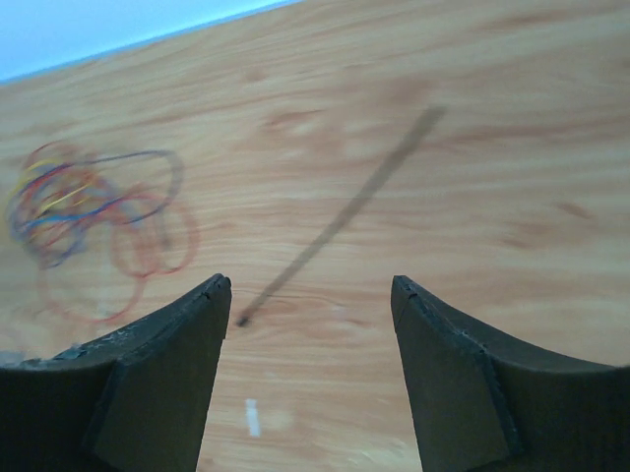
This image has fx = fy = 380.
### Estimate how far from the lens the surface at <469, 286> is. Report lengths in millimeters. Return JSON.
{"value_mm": 270}

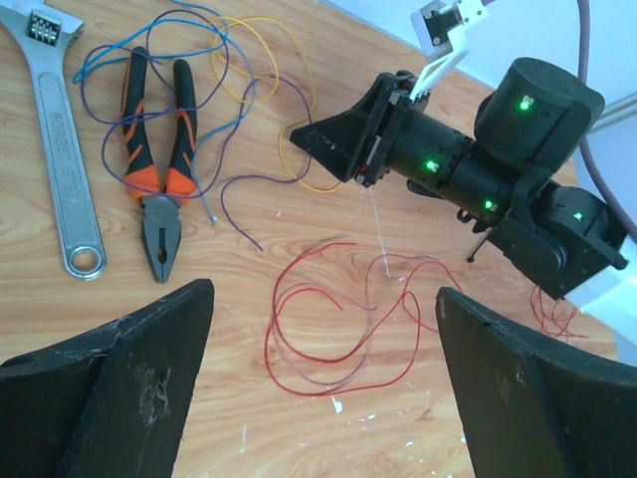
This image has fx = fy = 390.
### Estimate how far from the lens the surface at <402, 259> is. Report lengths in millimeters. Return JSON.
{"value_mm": 458}

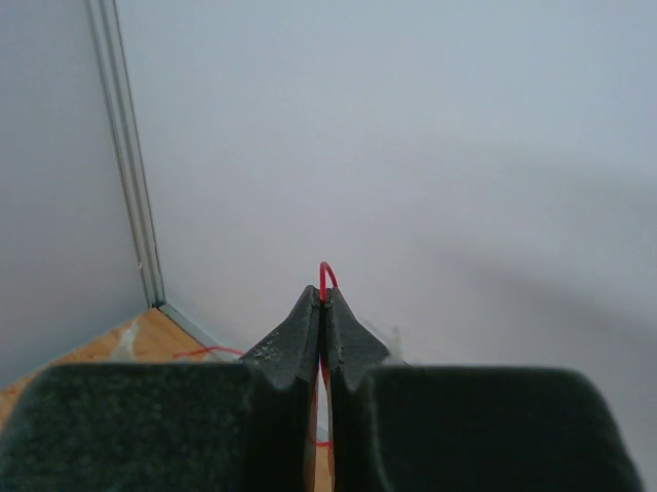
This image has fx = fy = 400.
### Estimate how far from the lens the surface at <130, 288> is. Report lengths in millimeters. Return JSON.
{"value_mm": 834}

